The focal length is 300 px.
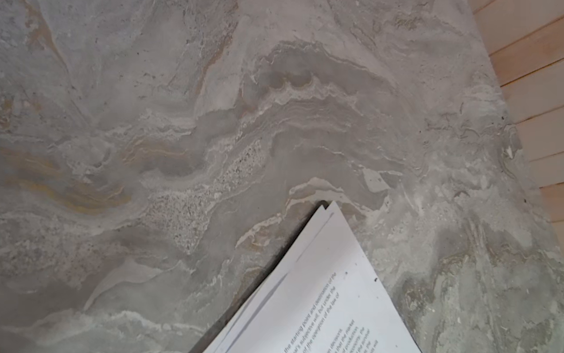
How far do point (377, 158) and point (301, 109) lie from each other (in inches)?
3.71

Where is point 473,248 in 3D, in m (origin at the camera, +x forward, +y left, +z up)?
(0.377, -0.208, -0.079)

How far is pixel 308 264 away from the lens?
0.202m

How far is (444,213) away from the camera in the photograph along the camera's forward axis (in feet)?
1.156

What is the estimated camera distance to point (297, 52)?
0.844 ft

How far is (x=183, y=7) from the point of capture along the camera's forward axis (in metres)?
0.192

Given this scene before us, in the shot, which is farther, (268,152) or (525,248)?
(525,248)

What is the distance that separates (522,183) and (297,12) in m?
0.462

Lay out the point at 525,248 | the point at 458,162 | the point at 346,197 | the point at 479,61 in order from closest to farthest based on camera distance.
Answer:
the point at 346,197 → the point at 458,162 → the point at 525,248 → the point at 479,61

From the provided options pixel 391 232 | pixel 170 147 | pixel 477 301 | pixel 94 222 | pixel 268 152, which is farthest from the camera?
pixel 477 301

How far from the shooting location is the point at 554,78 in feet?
1.961

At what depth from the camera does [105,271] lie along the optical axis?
121mm

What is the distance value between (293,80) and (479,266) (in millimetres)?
298

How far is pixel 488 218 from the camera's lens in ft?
1.393

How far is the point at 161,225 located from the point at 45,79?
0.277 ft

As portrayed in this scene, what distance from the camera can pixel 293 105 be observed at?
0.237m

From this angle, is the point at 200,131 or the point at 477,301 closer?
the point at 200,131

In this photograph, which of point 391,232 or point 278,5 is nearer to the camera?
point 278,5

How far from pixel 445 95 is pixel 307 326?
1.140 feet

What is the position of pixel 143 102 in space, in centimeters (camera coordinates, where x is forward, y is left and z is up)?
(15.7, 7.6, 3.8)

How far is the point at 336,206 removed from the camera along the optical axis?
0.772 feet

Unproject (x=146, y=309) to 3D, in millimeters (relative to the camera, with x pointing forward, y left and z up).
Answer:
(128, 65, -60)

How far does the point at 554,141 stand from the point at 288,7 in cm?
57.7
